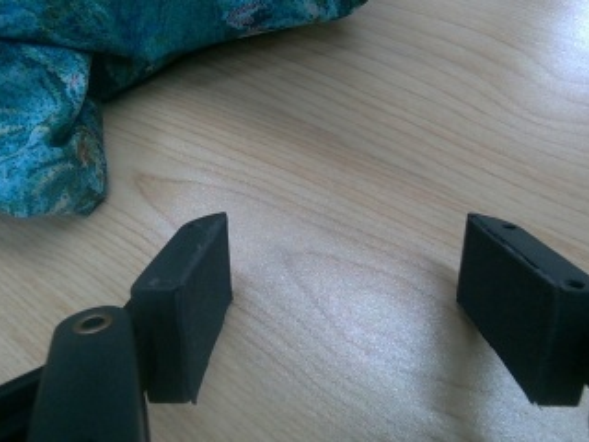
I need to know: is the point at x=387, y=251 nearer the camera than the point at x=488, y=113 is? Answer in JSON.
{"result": true}
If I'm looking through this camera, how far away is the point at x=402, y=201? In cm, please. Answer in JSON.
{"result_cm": 12.1}
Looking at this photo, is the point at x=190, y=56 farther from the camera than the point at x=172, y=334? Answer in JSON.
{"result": true}
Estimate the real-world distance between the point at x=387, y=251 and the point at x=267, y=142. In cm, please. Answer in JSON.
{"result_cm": 5.5}
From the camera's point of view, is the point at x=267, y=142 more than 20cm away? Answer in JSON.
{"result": false}
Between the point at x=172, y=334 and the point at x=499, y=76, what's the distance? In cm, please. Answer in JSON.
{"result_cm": 15.0}
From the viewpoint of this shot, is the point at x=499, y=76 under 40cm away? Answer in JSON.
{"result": true}
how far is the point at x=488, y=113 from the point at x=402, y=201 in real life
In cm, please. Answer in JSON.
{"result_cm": 5.2}
